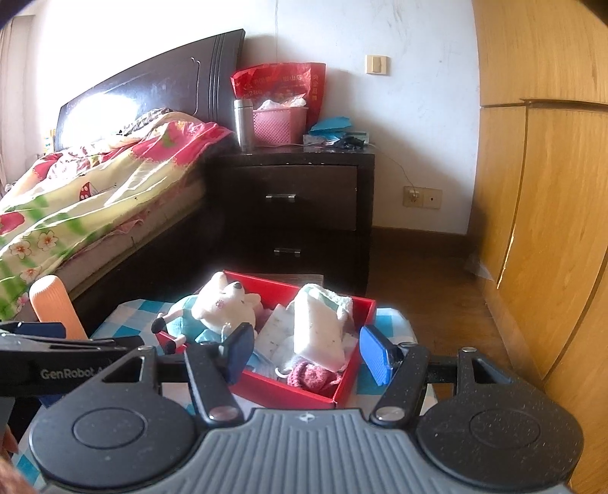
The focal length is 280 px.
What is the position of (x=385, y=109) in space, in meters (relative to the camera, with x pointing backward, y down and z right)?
(-0.999, -0.631, 0.323)

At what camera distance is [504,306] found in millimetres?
731

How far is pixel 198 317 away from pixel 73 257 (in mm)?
364

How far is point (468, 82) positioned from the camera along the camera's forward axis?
0.84m

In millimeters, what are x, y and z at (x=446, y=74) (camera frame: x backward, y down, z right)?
(-854, -772, 570)

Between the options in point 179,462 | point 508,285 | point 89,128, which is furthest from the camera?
point 89,128

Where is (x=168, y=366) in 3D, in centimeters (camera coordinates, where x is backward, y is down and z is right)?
(-8.0, 3.3, -4.4)

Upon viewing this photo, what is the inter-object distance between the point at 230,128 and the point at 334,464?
116.6 centimetres

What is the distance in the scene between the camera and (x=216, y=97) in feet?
3.24

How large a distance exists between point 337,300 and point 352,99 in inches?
37.44

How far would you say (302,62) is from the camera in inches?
38.16

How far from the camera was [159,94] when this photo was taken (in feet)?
3.40

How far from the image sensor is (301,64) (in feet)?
3.04

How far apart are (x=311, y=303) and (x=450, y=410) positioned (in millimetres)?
306

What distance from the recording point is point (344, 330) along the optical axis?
38.7cm

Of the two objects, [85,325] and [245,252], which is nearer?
[85,325]

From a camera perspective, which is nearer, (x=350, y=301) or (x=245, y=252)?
(x=350, y=301)

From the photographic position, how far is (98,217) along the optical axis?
0.51 m

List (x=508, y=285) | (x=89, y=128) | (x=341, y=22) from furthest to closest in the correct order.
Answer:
(x=89, y=128) → (x=341, y=22) → (x=508, y=285)

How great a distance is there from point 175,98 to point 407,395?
1.39 meters

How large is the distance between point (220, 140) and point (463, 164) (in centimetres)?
96.8

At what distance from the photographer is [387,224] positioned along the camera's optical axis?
1230mm

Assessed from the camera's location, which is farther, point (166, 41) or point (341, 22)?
point (166, 41)
